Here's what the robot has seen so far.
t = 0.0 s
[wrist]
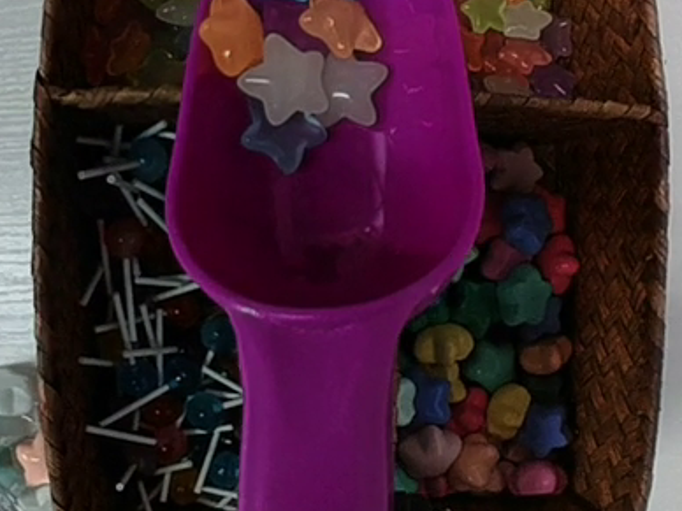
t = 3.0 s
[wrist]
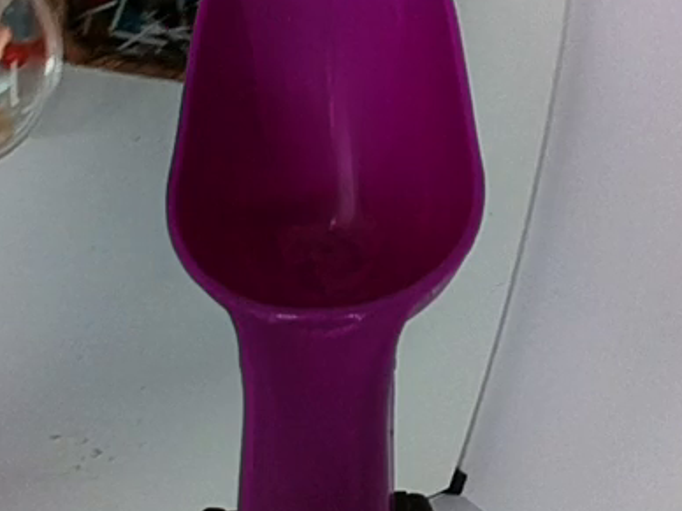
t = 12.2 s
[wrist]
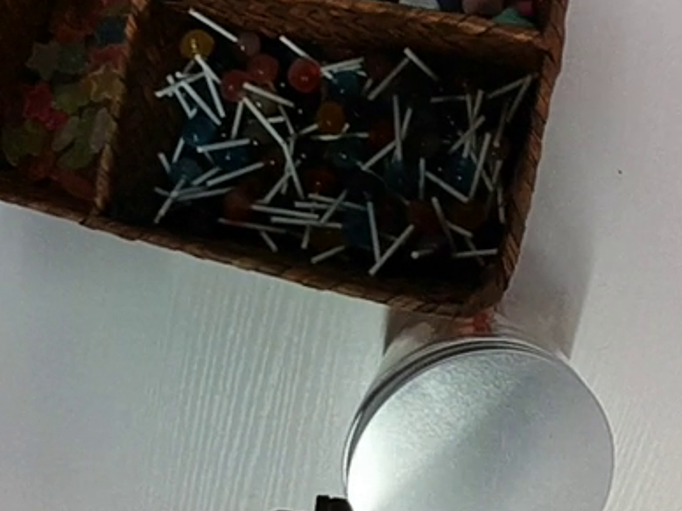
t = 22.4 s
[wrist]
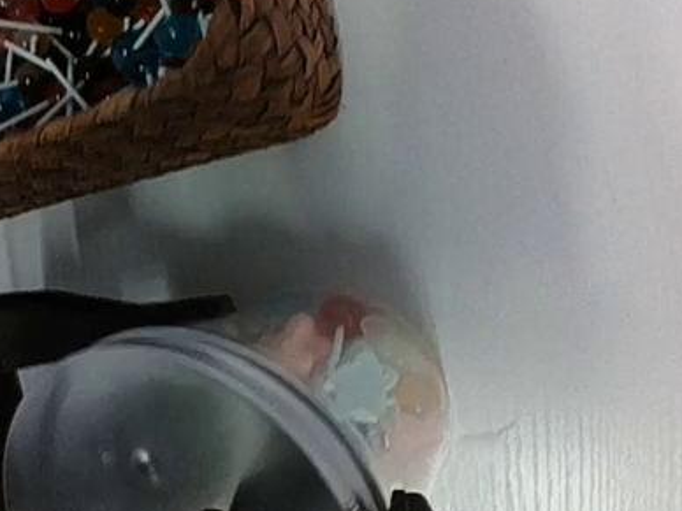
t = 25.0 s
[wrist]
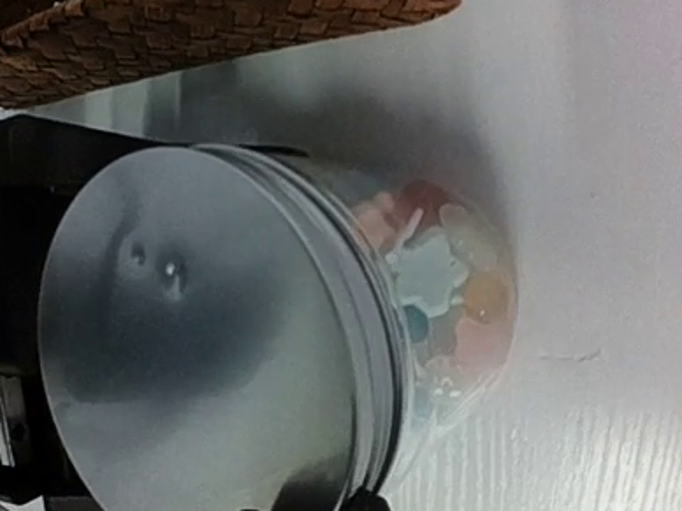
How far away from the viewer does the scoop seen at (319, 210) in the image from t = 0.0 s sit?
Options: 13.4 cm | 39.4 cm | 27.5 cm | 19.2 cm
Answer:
13.4 cm
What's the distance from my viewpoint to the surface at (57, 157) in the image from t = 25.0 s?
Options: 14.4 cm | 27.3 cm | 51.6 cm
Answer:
14.4 cm
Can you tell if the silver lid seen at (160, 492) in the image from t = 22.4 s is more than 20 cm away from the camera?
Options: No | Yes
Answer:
No
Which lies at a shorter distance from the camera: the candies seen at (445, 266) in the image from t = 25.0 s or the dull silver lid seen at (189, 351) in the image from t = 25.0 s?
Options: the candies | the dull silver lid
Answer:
the dull silver lid
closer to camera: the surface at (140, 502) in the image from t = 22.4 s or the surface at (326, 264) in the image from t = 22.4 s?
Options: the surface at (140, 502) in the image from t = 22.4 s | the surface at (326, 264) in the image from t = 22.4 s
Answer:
the surface at (140, 502) in the image from t = 22.4 s
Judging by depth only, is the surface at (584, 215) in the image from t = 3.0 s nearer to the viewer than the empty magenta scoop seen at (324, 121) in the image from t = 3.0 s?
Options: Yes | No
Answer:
No
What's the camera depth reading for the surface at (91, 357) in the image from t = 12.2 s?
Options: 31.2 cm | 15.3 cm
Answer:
31.2 cm
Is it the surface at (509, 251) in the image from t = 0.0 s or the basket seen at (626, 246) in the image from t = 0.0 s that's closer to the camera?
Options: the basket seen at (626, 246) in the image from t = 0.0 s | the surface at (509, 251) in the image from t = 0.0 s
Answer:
the basket seen at (626, 246) in the image from t = 0.0 s
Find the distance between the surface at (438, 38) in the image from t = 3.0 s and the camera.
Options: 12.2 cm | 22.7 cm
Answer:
12.2 cm
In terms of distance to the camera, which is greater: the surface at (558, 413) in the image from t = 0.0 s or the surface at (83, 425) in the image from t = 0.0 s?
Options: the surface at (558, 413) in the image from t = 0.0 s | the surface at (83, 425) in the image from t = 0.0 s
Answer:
the surface at (558, 413) in the image from t = 0.0 s
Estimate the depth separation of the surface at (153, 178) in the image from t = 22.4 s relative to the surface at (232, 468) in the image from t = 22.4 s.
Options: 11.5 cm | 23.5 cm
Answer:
11.5 cm
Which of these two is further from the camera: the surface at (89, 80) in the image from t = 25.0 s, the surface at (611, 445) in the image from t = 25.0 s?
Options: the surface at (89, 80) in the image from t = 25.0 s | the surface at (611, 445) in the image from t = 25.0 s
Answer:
the surface at (89, 80) in the image from t = 25.0 s
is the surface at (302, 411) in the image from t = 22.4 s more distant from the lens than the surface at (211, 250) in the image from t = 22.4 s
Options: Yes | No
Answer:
No
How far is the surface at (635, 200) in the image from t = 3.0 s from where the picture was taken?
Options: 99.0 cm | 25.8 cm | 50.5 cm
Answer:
50.5 cm
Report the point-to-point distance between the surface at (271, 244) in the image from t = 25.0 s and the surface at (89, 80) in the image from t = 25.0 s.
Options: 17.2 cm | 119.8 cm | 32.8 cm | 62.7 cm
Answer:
17.2 cm
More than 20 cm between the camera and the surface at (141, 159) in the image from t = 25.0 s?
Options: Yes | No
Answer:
No
